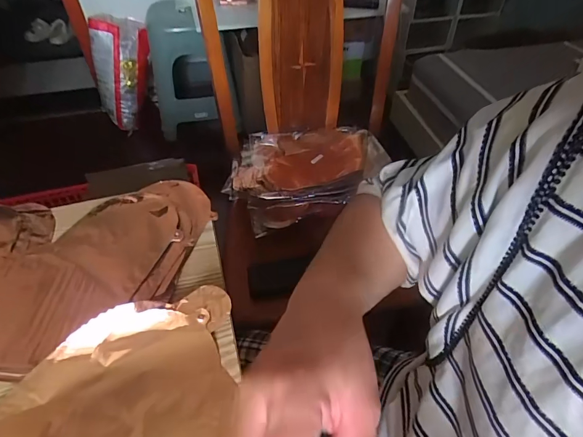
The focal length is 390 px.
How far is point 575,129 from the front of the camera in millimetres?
216

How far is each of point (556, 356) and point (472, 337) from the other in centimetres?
7.2

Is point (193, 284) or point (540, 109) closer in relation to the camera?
point (540, 109)

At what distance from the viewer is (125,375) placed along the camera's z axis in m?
0.325

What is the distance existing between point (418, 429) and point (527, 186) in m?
0.227

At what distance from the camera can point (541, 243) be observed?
0.755ft

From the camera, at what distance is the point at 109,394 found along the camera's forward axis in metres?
0.318

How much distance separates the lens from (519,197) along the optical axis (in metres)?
0.236

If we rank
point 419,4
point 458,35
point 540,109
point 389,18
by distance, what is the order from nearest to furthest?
point 540,109, point 389,18, point 419,4, point 458,35

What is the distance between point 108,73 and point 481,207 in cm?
220.6

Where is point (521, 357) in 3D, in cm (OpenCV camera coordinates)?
(14.2, 8.6, 23.9)

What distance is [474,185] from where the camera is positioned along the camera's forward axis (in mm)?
268

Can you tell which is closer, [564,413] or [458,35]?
[564,413]

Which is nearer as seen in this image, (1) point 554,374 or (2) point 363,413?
(2) point 363,413

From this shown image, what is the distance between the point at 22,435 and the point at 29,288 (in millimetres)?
148

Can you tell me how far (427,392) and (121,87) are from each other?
2134 millimetres

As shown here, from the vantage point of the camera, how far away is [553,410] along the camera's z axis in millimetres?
218

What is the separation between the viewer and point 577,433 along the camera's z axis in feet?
0.689

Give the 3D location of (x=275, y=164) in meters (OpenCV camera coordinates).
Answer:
(-0.038, -0.127, 0.901)

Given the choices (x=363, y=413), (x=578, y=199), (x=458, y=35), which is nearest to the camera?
(x=363, y=413)

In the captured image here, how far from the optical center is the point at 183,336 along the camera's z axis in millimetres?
346

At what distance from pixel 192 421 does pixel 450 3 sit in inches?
105.33

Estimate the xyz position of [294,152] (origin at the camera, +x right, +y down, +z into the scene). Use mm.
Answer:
(7, -159, 941)
